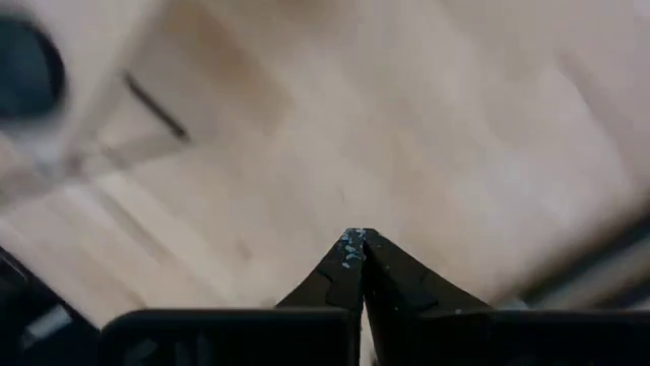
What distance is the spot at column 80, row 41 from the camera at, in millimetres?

Looking through the camera, the spot at column 80, row 41 is about 336 mm away.

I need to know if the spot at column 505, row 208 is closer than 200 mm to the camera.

no

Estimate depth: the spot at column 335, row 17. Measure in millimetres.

The spot at column 335, row 17 sits 288 mm from the camera.

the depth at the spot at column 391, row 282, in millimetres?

From the lens, the spot at column 391, row 282 is about 69 mm away.

